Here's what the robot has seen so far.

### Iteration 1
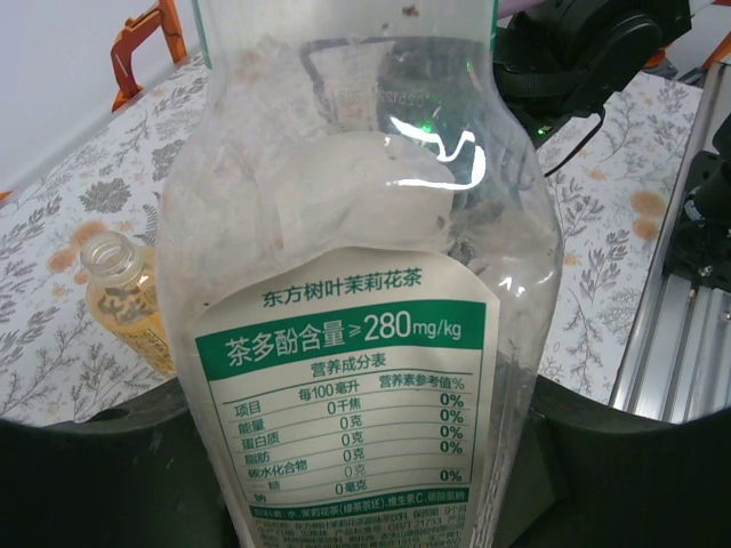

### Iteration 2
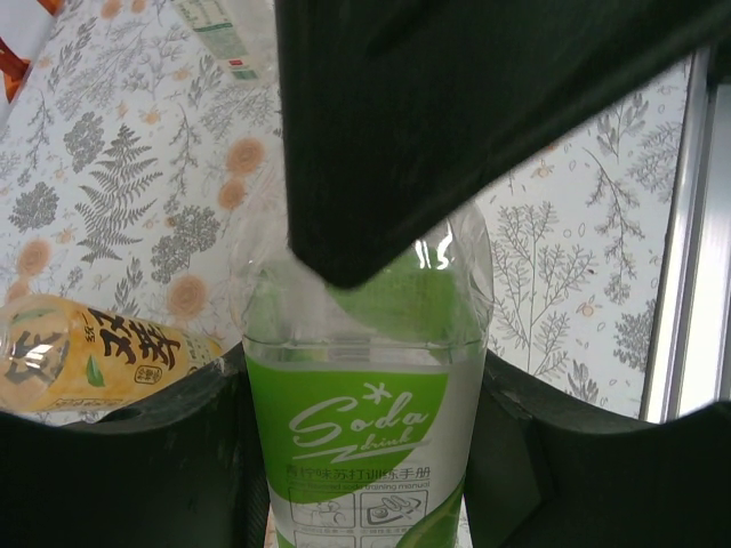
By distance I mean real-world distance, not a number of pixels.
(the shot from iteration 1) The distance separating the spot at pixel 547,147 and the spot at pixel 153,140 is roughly 525 mm.
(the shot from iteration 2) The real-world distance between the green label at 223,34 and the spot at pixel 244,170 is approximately 119 mm.
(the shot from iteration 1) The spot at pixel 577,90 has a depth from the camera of 249 mm.
